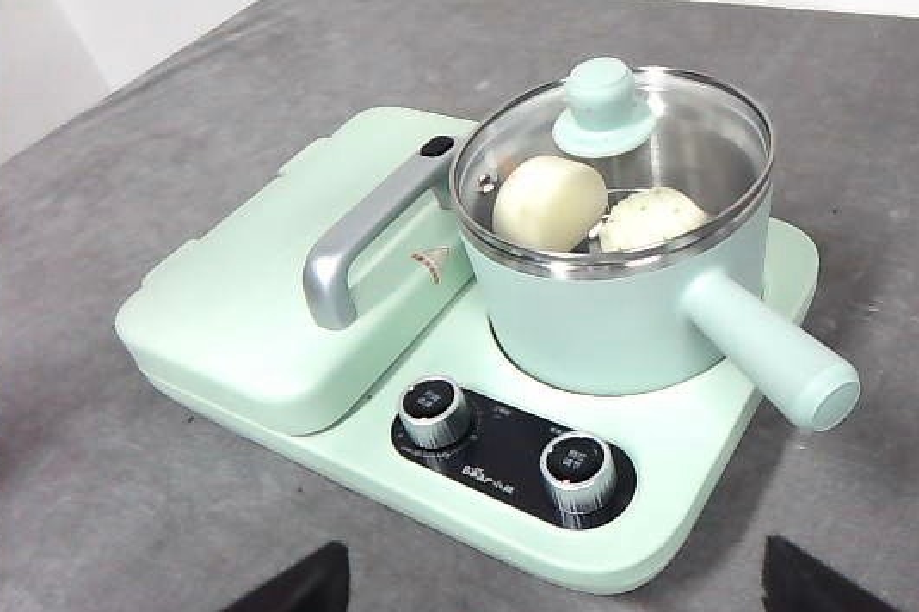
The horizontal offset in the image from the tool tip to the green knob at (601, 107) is 2.1 cm right.
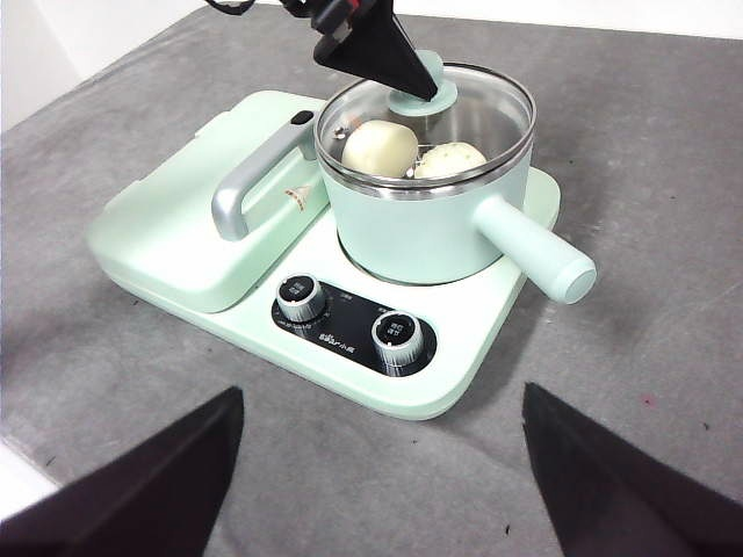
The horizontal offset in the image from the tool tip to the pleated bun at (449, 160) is 5.1 cm right.
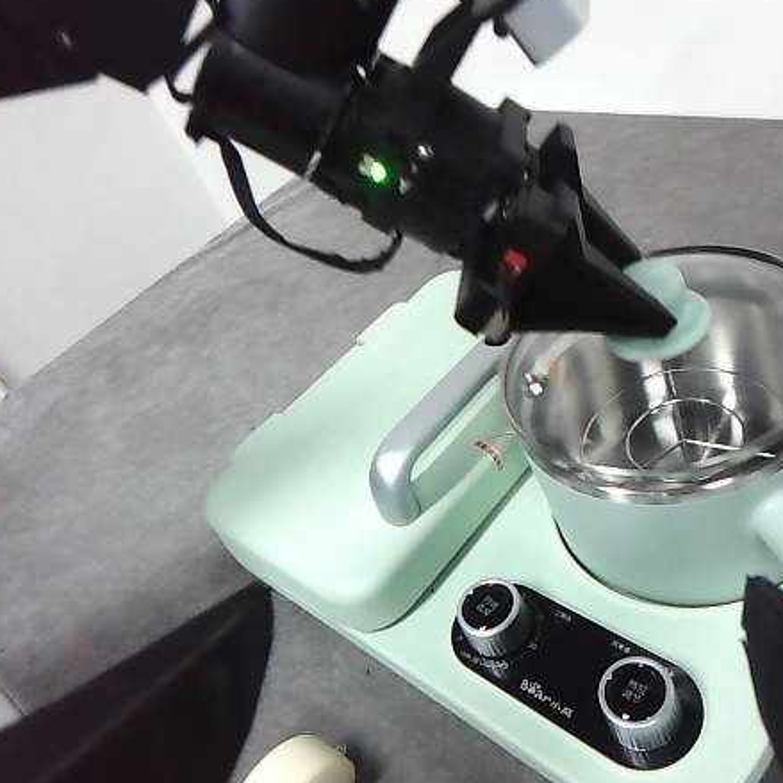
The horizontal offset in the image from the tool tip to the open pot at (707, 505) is 8.2 cm right.
